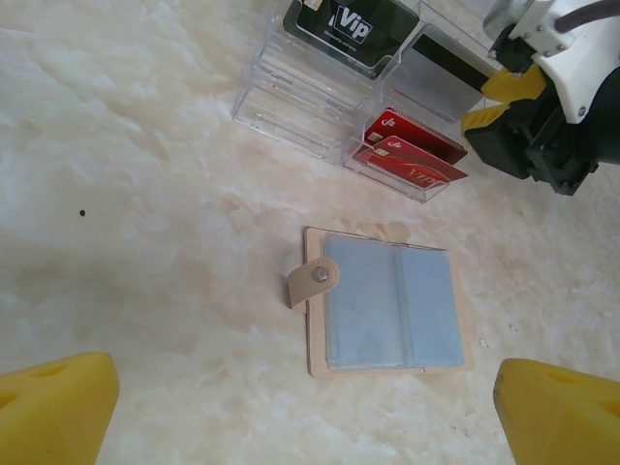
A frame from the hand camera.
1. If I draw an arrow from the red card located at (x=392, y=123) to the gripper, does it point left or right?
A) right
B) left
B
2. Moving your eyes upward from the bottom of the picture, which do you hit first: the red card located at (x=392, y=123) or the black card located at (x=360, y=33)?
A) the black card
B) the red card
B
